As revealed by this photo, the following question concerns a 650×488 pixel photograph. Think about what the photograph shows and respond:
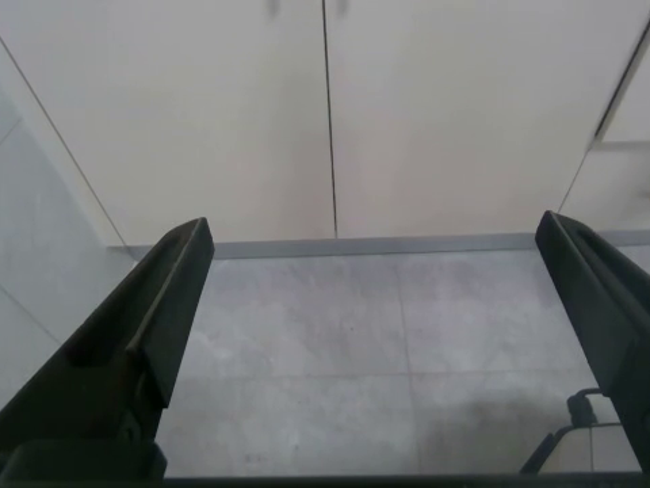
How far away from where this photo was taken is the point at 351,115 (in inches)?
25.39

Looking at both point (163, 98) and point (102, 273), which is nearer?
point (163, 98)

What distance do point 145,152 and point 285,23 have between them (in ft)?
0.99

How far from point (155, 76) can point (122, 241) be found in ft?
1.20

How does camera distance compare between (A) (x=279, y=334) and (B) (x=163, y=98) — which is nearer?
(B) (x=163, y=98)

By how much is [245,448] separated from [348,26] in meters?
0.64

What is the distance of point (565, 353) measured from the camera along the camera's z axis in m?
0.80

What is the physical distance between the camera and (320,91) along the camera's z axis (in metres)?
0.62

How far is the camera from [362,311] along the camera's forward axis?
87.6 cm

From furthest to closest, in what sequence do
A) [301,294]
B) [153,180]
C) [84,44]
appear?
[301,294]
[153,180]
[84,44]

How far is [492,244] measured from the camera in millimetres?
948

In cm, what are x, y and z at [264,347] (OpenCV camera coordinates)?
(-11.3, 19.4, 83.0)

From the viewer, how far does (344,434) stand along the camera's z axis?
0.72m

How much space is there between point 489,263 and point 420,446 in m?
0.42

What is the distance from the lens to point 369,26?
1.797 ft

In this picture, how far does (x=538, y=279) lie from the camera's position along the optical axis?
90.2cm

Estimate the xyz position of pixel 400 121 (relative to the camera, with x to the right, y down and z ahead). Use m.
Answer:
(0.112, -0.183, 0.654)

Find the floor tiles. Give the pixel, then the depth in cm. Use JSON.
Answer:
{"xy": [317, 354], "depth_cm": 81.6}
